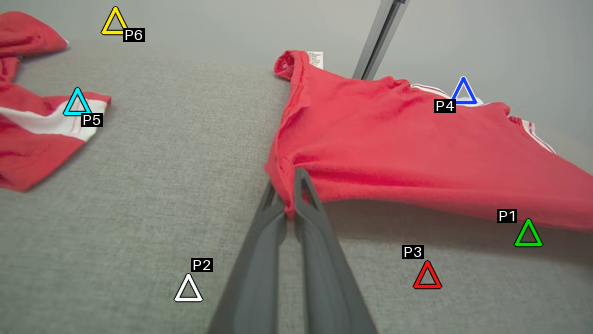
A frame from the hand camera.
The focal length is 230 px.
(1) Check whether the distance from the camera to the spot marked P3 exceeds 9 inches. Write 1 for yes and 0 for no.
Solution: 0
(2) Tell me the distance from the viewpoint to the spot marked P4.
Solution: Approximately 26.9 inches.
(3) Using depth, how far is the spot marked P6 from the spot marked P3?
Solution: Close to 31.8 inches.
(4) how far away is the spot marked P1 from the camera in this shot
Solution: 6.9 inches.
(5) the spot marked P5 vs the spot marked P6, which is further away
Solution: Farther: the spot marked P6
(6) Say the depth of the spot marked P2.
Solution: That's 4.3 inches.
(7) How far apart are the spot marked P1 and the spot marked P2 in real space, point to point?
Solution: About 9.9 inches, straight-line.
